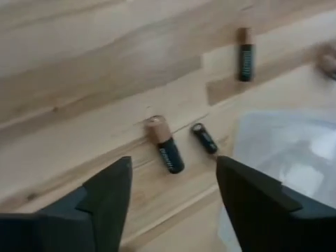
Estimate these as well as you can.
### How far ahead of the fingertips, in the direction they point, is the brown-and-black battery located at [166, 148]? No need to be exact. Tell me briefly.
7 centimeters more.

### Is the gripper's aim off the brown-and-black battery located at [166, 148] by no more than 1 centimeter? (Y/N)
N

